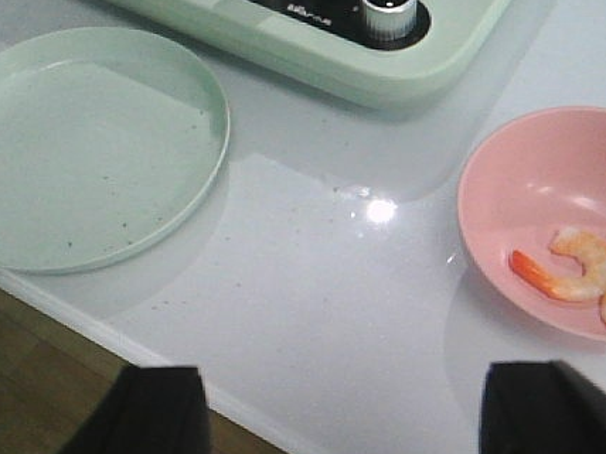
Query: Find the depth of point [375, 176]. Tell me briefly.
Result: Somewhere near 41.9 centimeters.
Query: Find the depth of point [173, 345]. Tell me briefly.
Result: Somewhere near 36.7 centimeters.
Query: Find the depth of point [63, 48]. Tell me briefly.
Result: Somewhere near 47.2 centimeters.
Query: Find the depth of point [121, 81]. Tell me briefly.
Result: Somewhere near 46.4 centimeters.
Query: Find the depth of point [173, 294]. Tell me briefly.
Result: Somewhere near 38.2 centimeters.
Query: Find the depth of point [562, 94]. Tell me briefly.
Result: Somewhere near 44.7 centimeters.
